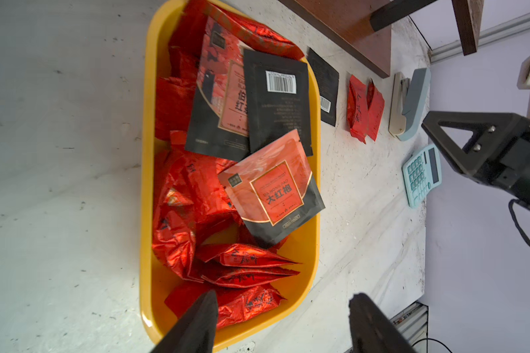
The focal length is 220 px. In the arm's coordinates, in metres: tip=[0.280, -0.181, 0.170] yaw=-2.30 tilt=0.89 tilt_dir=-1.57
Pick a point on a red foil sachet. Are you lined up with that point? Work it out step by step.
Red foil sachet: pixel (244, 255)
Where the gripper would land if lowered vertically: (195, 257)
Offset right in the image ~ 0.039 m
Offset up in the image ~ -0.004 m
Image right, in the arm's axes = (cos(yaw), sin(yaw)) = (cos(-2.30), sin(-2.30)) = (-0.666, -0.746)
Image up, in the arm's axes = (-sin(yaw), cos(yaw)) = (0.746, -0.666)
Move = offset right * image right + offset up * image up = 0.039 * (-0.666, -0.746) + (-0.004) * (0.746, -0.666) = (-0.029, -0.026) m
New position = tip + move = (0.280, -0.181) + (-0.029, -0.026) = (0.251, -0.207) m
Distance to move = sqrt((-0.029)**2 + (-0.026)**2) = 0.039 m
Lined up (within 0.02 m)? 0.039 >= 0.02, so no
